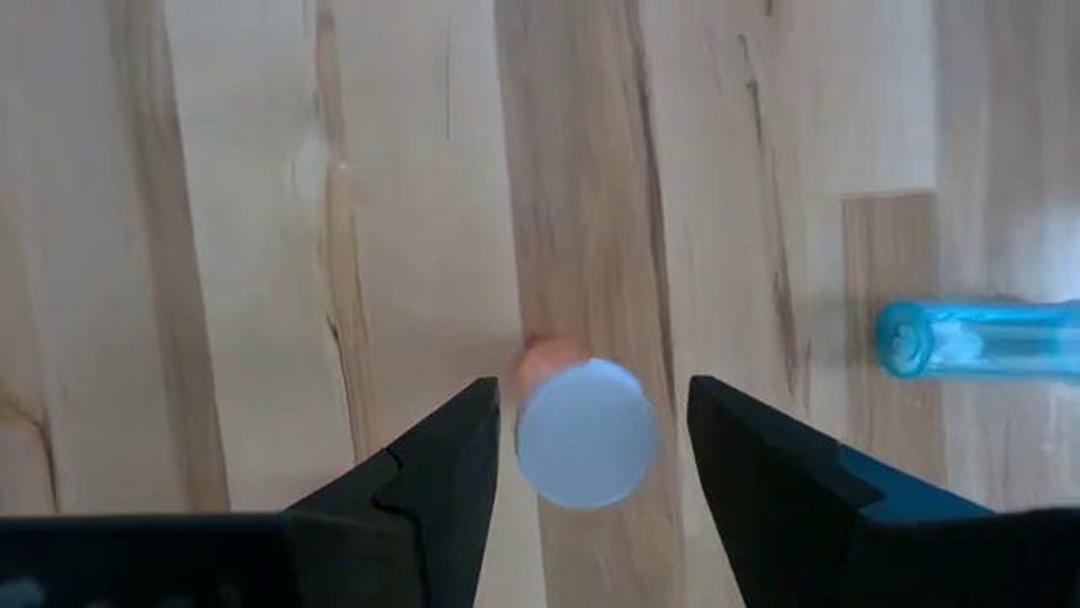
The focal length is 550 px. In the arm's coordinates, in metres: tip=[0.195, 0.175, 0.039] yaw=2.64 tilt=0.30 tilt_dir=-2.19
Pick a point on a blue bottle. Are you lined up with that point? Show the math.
Blue bottle: at (979, 336)
Going straight down, the gripper lands at: (603, 397)
Error right in the picture ~ 0.118 m
Error up in the picture ~ 0.007 m
Picture right, in the arm's axes = (cos(yaw), sin(yaw)) = (cos(2.64), sin(2.64)) = (-0.877, 0.481)
Picture up, in the arm's axes = (-sin(yaw), cos(yaw)) = (-0.481, -0.877)
Move = error right * picture right + error up * picture up = 0.118 * (-0.877, 0.481) + 0.007 * (-0.481, -0.877) = (-0.107, 0.051) m
Goal = tip + move = (0.195, 0.175) + (-0.107, 0.051) = (0.088, 0.226) m
Length of the move = sqrt((-0.107)**2 + 0.051**2) = 0.119 m
Lined up (within 0.02 m)? 0.119 >= 0.02, so no
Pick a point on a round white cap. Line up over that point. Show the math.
Round white cap: at (584, 433)
Going straight down, the gripper lands at: (603, 397)
Error right in the picture ~ -0.005 m
Error up in the picture ~ -0.004 m
Picture right, in the arm's axes = (cos(yaw), sin(yaw)) = (cos(2.64), sin(2.64)) = (-0.877, 0.481)
Picture up, in the arm's axes = (-sin(yaw), cos(yaw)) = (-0.481, -0.877)
Move = error right * picture right + error up * picture up = -0.005 * (-0.877, 0.481) + (-0.004) * (-0.481, -0.877) = (0.006, 0.001) m
Goal = tip + move = (0.195, 0.175) + (0.006, 0.001) = (0.201, 0.176) m
Length of the move = sqrt(0.006**2 + 0.001**2) = 0.006 m
Already lined up (within 0.02 m)? 0.006 < 0.02, so yes
